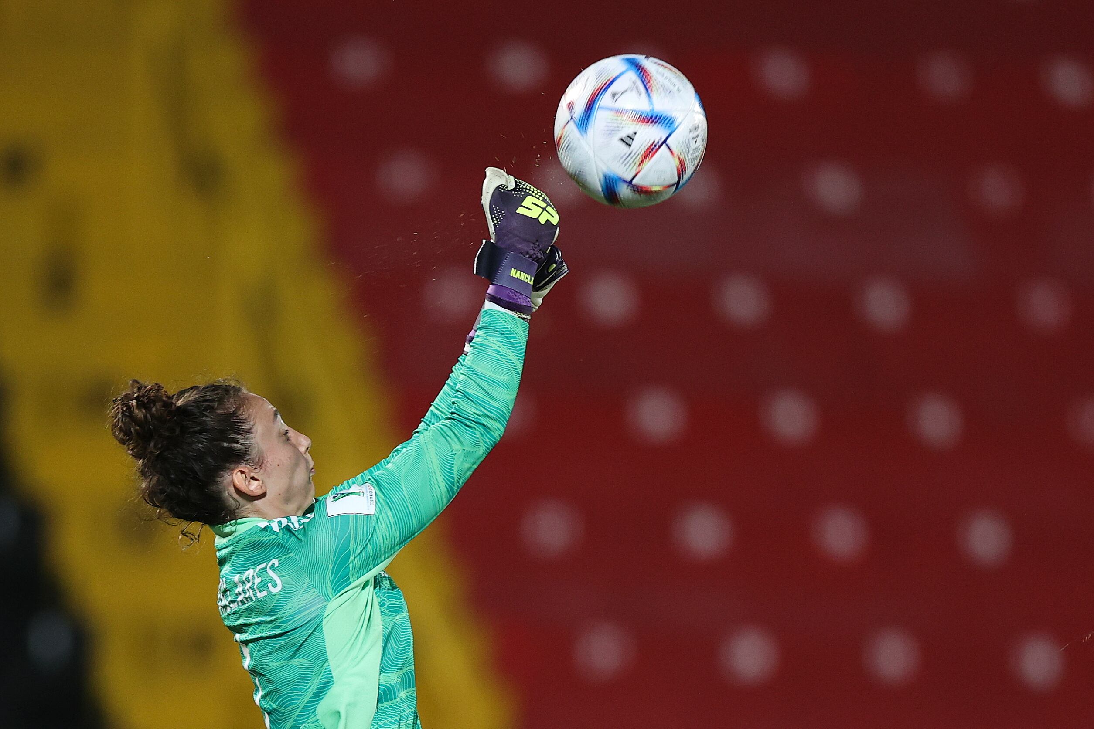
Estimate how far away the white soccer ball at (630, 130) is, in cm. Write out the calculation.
Endpoints: (554, 128), (707, 128)
Real size ~ 19.5 cm
Apparent size = 707 - 554 = 153 px
Focal length ~ 13230 px
Depth = focal length * real size / apparent size = 13230 * 19.5 / 153 = 1686.2 cm
